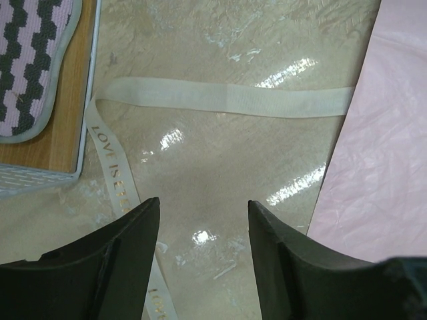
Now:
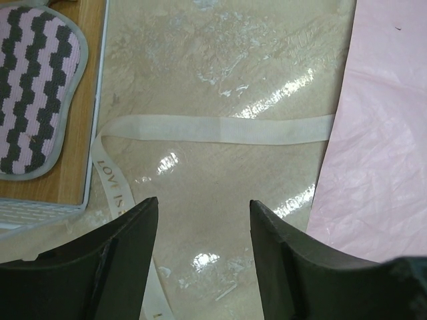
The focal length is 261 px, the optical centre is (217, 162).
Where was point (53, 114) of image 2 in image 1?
[43, 71]
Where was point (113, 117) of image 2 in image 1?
[109, 79]
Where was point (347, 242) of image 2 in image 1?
[357, 226]
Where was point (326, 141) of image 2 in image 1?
[343, 116]
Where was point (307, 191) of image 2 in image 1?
[318, 169]
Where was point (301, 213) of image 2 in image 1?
[310, 193]
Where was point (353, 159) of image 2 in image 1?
[370, 137]
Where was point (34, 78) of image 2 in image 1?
[20, 28]
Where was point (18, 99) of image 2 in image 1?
[3, 52]
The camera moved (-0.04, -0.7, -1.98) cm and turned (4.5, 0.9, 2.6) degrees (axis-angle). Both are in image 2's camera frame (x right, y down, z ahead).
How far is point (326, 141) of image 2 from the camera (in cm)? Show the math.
Match in image 1: (343, 116)
Lens distortion: small
Corrected for the turn = (343, 116) rotated by (-4.5, -0.9, -2.6) degrees = (335, 132)
Disparity in x = 335 - 326 = 9 px, too small to triangulate
Depth ≈ 26.1 cm
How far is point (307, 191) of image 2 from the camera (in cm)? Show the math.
Match in image 1: (318, 169)
Lens distortion: small
Corrected for the turn = (318, 169) rotated by (-4.5, -0.9, -2.6) degrees = (314, 185)
Disparity in x = 314 - 307 = 7 px, too small to triangulate
Depth ≈ 26.0 cm
